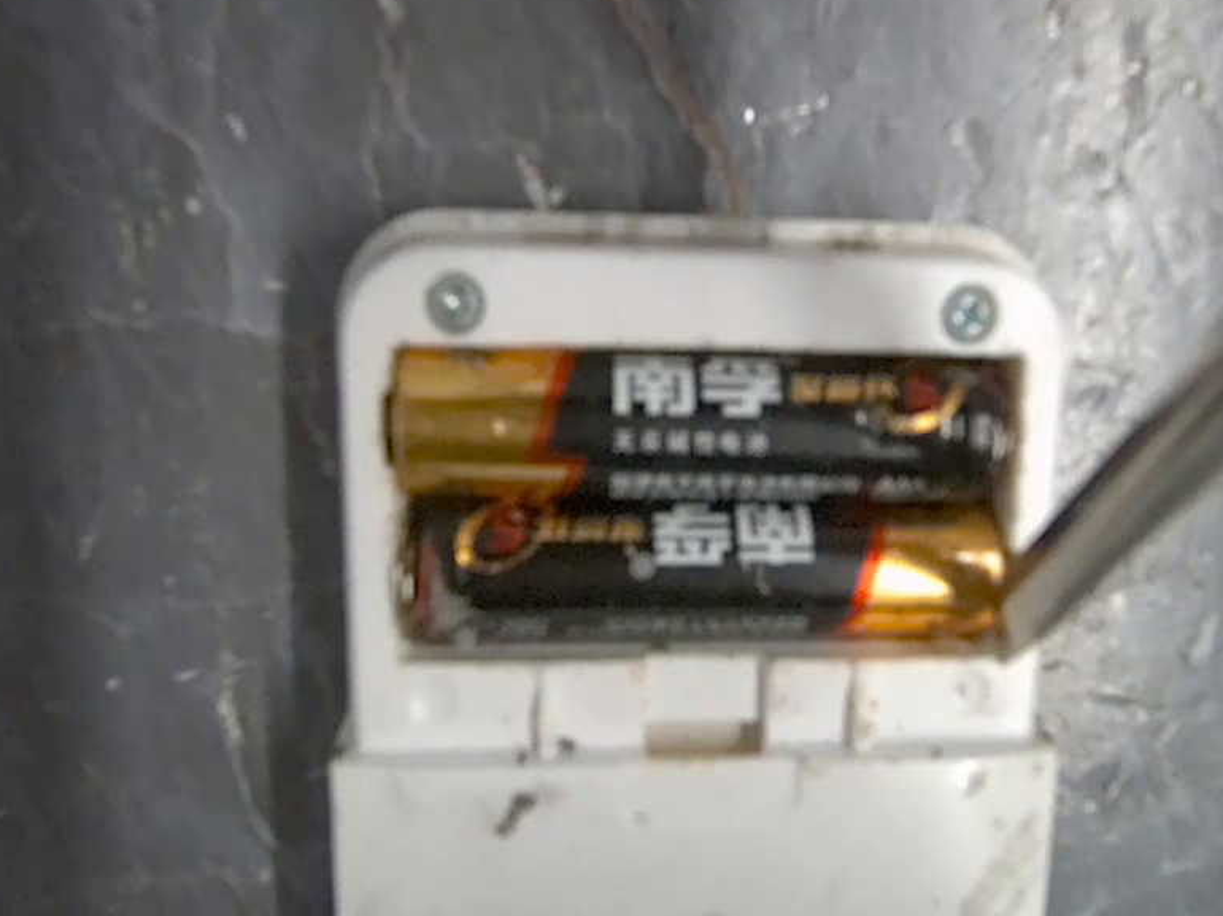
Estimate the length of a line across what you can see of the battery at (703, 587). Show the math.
True size ~ 1.0 cm
Endpoints: (703, 500), (703, 641)
Apparent size = 641 - 500 = 141 px
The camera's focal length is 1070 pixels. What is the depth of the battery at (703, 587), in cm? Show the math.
Depth = focal length * true size / apparent size = 1070 * 1.0 / 141 = 7.6 cm
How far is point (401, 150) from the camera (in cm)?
8.4
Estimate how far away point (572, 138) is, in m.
0.085
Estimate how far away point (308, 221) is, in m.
0.084
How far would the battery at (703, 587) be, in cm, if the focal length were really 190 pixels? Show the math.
Depth = focal length * true size / apparent size = 190 * 1.0 / 141 = 1.3 cm
